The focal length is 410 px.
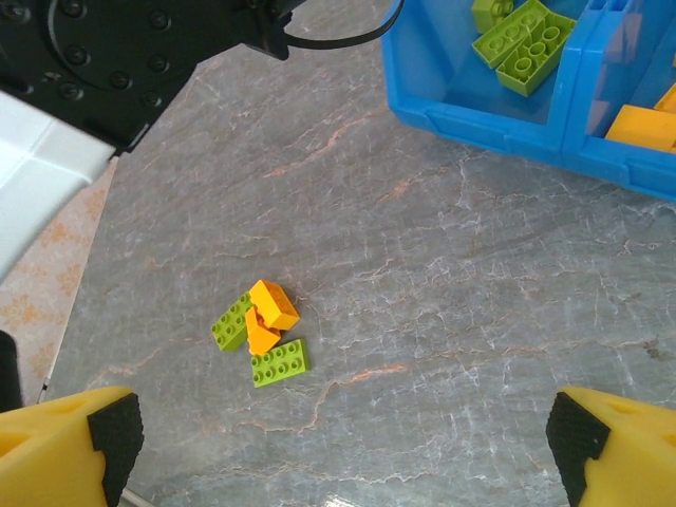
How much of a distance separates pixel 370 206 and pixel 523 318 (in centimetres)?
17.8

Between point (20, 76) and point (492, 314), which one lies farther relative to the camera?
point (492, 314)

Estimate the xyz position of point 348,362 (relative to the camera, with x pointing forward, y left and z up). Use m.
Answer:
(0.379, -0.005, -0.104)

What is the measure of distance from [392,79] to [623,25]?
0.538ft

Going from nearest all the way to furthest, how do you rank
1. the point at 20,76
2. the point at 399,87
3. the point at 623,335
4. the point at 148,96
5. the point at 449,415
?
the point at 20,76 → the point at 148,96 → the point at 623,335 → the point at 449,415 → the point at 399,87

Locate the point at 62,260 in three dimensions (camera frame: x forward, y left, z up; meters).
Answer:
(0.717, 0.490, -0.018)

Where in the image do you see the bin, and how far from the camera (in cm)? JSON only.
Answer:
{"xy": [475, 117], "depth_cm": 32.0}

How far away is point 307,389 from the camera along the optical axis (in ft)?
1.289

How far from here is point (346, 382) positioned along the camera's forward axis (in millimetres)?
374

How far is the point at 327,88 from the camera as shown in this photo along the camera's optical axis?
49.3 cm

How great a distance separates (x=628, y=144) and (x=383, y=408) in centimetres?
26.5

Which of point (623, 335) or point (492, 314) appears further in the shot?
point (492, 314)

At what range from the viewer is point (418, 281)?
0.366 meters

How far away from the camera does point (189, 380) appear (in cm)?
47.5

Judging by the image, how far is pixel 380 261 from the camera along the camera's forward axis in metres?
0.391

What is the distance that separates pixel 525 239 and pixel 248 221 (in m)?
0.311

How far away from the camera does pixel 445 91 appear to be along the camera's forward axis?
1.302 feet

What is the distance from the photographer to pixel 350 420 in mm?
362
